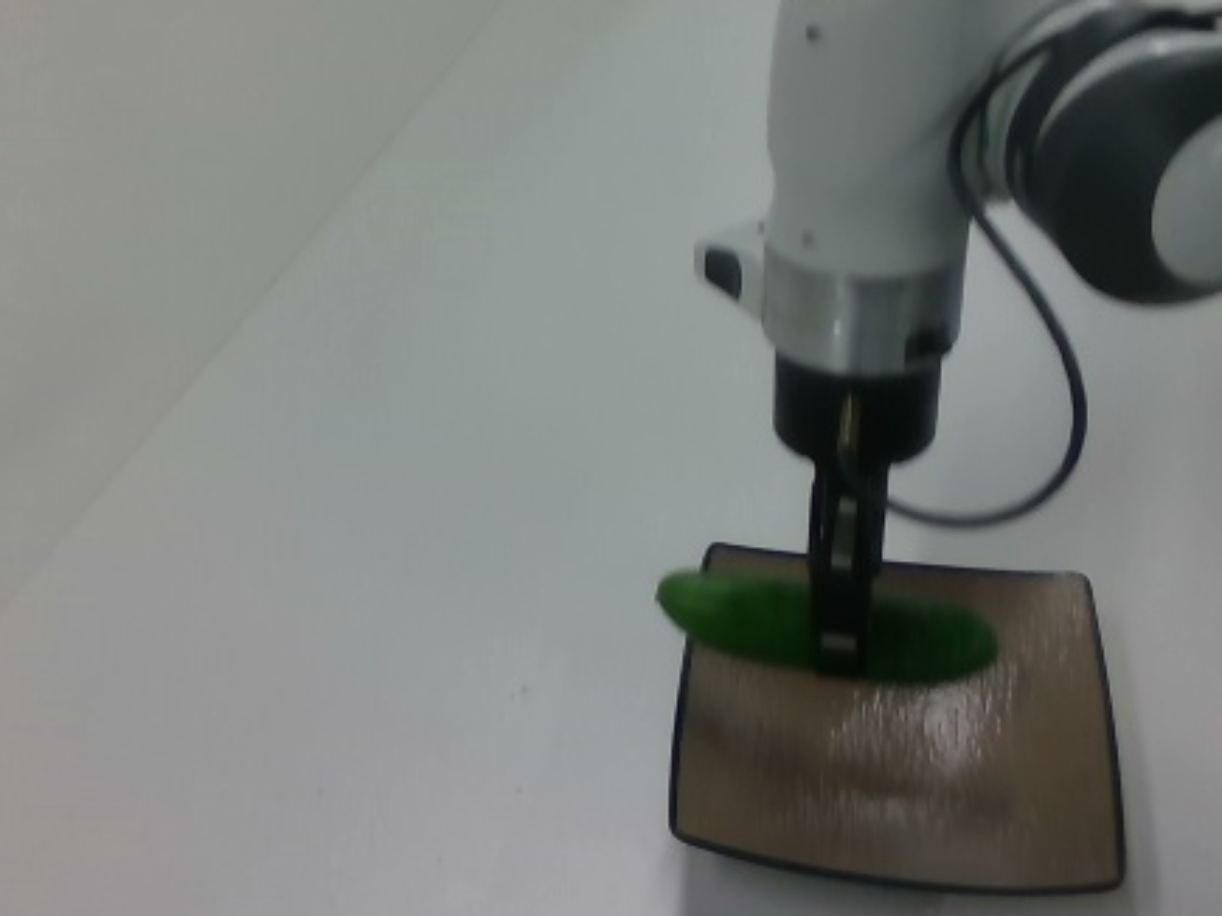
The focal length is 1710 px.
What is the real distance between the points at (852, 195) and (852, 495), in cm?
15.0
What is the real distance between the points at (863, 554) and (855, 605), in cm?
3.1
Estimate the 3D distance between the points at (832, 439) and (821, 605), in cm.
7.9
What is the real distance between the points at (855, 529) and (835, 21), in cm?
23.8
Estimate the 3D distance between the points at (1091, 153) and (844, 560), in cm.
21.9
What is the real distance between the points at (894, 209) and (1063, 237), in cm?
7.1
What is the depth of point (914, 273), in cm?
71.2
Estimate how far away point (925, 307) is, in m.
0.72
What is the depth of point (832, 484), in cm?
77.3
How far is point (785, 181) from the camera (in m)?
0.72
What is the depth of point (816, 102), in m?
0.69
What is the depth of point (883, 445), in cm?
76.1
